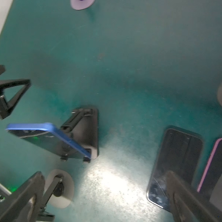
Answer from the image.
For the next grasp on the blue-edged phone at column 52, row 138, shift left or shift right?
The blue-edged phone at column 52, row 138? left.

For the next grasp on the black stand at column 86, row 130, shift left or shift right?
The black stand at column 86, row 130? left.

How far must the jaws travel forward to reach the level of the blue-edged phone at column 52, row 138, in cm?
About 7.3 cm.

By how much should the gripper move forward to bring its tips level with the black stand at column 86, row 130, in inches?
About 7.6 in, forward only.

